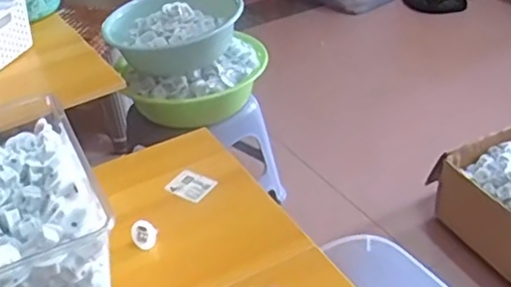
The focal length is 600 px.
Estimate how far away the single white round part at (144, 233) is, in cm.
74.2
